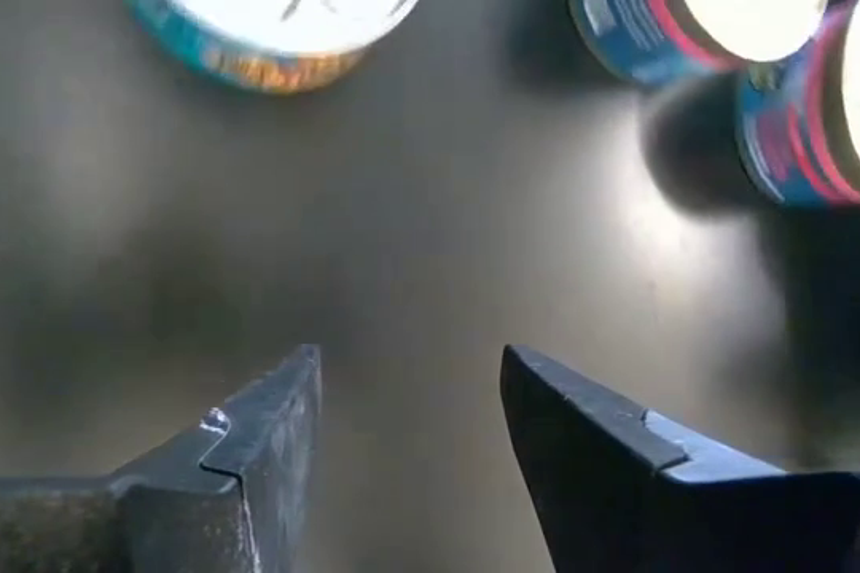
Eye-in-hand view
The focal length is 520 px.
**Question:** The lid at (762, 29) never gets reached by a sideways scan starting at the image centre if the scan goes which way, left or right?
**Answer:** Left.

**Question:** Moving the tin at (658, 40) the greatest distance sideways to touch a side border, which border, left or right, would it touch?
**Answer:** Left.

